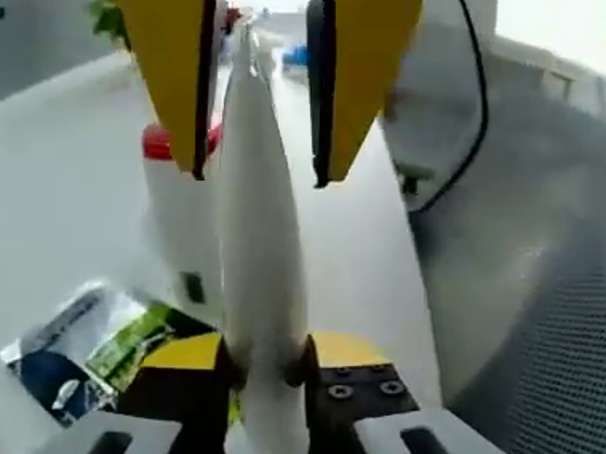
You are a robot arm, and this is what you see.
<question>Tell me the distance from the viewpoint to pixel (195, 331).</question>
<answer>About 20.7 cm.</answer>
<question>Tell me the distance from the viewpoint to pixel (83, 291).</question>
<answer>About 22.3 cm.</answer>
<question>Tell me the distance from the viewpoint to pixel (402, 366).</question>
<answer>About 20.0 cm.</answer>
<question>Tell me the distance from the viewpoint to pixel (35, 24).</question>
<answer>About 166.3 cm.</answer>
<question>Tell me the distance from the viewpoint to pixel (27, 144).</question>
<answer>About 44.1 cm.</answer>
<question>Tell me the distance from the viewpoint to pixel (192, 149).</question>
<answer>About 6.6 cm.</answer>
